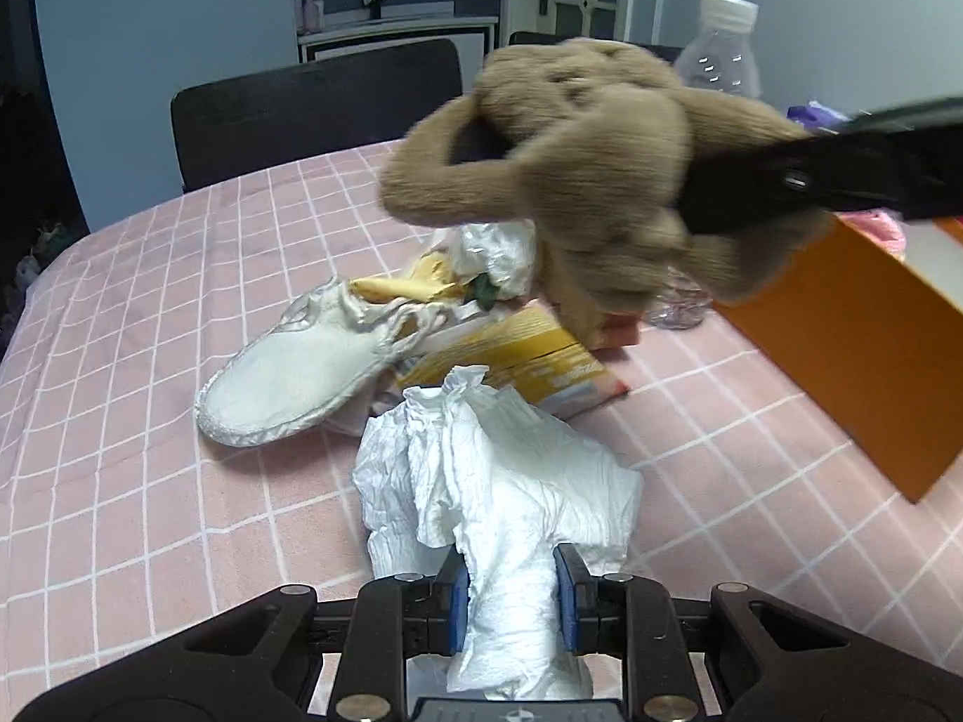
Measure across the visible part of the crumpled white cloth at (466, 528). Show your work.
True size ~ 8.0 cm
Edge pixels: (361, 501), (618, 568)
Apparent size = sqrt((618 - 361)**2 + (568 - 501)**2) = 266 px
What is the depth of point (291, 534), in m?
0.225
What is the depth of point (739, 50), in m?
0.210
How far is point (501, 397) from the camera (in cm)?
16.0
